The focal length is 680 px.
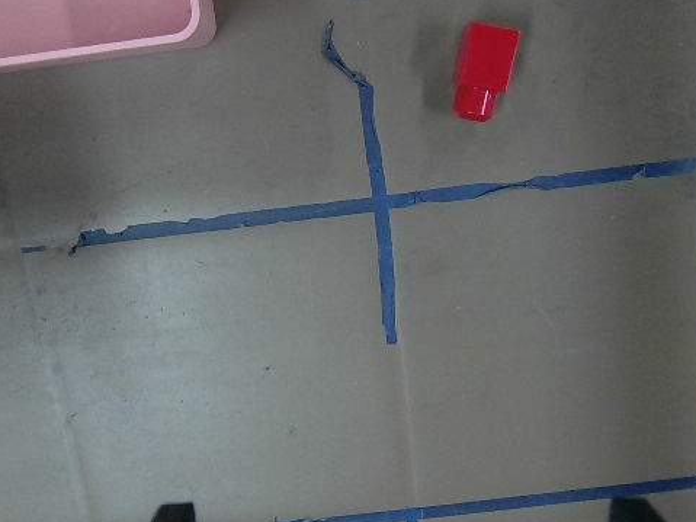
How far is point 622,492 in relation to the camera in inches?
20.17

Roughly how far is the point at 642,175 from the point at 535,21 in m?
0.127

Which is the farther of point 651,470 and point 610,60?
point 651,470

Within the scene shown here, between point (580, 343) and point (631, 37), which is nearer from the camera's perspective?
point (631, 37)

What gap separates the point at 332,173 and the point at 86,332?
0.209 m

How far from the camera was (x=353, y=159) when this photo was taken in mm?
458

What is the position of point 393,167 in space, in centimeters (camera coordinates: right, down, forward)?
(3.1, -6.3, 46.0)

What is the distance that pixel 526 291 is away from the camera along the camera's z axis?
1.569ft

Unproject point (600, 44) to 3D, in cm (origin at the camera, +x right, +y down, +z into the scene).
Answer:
(16.5, -14.2, 44.4)

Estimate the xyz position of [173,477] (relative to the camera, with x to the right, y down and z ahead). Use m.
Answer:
(-0.131, 0.163, 0.507)

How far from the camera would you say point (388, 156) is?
0.458 metres

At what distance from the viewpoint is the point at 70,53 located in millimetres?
346

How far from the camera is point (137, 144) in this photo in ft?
1.494

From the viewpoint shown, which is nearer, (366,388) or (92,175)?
(92,175)

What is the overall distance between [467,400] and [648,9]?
0.292 metres

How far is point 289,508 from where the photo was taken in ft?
1.682

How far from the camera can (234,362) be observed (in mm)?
488

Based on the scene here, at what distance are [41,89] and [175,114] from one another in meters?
0.089

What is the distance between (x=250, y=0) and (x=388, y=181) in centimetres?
14.6

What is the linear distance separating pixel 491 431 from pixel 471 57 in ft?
0.875

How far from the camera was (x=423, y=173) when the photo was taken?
46.1 cm
